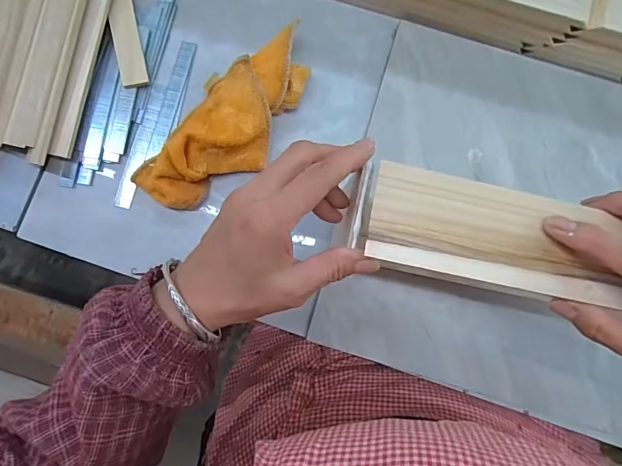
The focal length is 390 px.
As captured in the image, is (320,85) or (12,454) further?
(320,85)

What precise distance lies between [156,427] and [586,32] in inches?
17.12

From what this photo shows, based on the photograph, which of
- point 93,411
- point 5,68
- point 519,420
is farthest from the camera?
point 519,420

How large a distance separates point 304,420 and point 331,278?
160 mm

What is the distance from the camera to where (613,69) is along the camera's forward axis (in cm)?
37.3

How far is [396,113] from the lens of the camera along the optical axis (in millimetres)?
357

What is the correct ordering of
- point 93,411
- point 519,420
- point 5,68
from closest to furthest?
1. point 93,411
2. point 5,68
3. point 519,420

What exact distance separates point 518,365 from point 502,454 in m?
0.168

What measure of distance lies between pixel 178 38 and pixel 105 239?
7.54 inches

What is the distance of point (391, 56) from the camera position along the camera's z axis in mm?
361

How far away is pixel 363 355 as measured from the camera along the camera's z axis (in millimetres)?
338

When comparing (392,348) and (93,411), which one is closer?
(93,411)

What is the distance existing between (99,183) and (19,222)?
73mm

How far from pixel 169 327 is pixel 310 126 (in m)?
0.221

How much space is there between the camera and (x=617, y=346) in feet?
0.767

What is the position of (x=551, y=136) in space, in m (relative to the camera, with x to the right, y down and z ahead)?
(0.217, -0.087, 0.365)

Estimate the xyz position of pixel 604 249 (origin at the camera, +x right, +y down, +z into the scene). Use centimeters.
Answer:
(15.8, 0.9, 22.1)

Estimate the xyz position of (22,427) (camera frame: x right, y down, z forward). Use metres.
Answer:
(-0.152, 0.102, 0.202)

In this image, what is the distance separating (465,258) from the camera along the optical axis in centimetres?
23.4

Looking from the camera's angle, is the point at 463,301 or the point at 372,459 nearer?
the point at 372,459

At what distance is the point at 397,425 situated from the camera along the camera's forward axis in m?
0.222

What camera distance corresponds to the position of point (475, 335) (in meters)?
0.342

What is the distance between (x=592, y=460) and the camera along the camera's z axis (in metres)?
0.393
